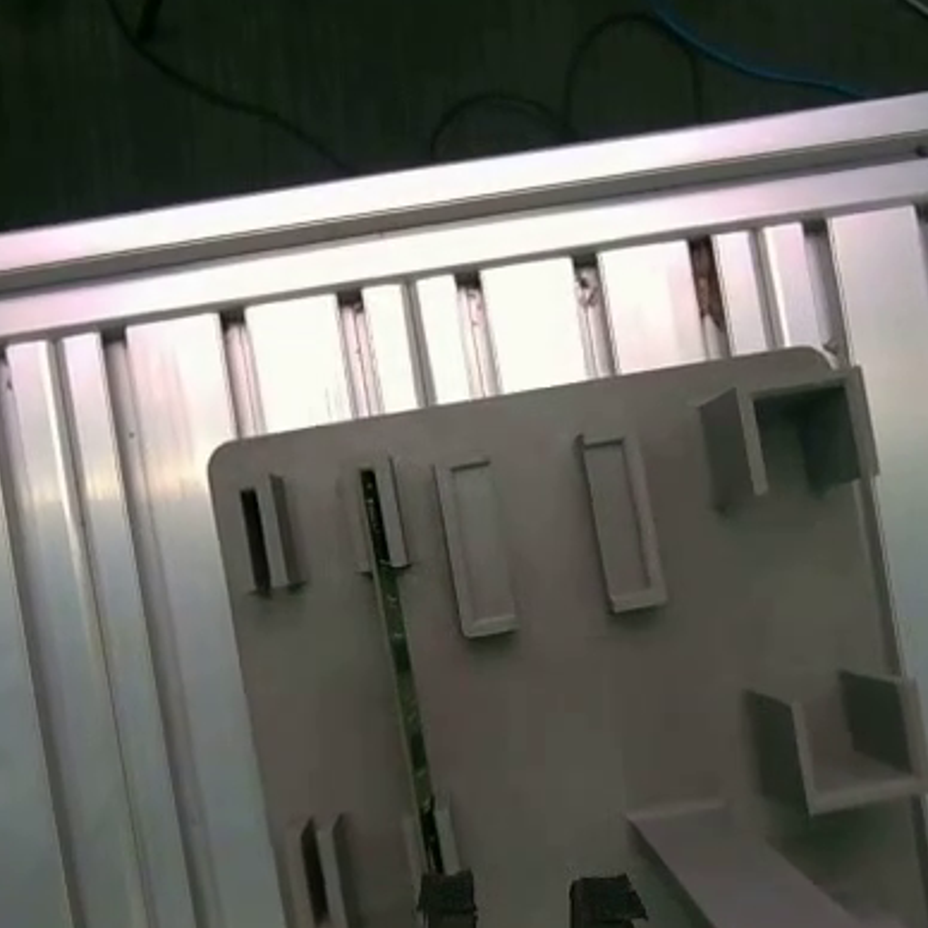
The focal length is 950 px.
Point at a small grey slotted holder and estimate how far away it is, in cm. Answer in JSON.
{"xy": [663, 694], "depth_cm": 30.4}
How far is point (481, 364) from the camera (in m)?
0.316
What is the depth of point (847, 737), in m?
0.304
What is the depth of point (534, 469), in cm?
30.3
